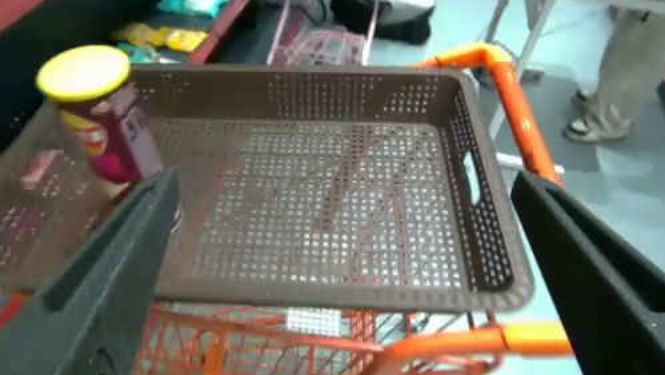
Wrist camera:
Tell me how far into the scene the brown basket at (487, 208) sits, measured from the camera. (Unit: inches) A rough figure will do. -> 17 in
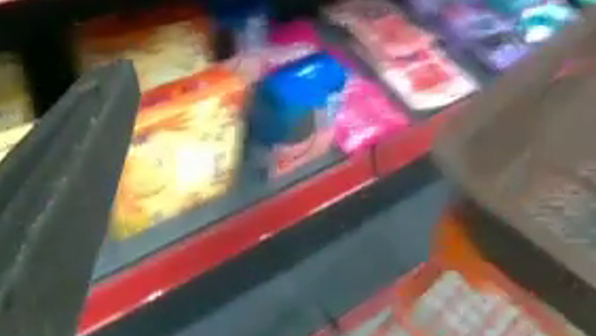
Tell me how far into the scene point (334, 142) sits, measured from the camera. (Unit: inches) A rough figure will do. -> 33 in
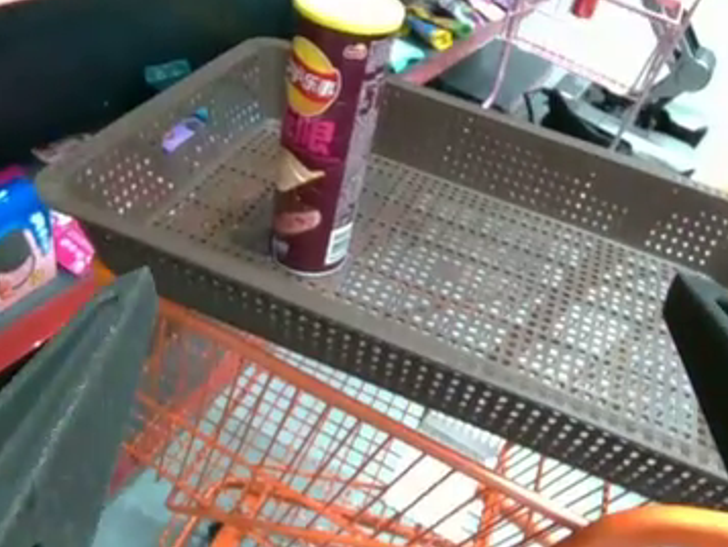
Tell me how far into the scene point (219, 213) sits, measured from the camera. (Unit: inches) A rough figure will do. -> 23 in
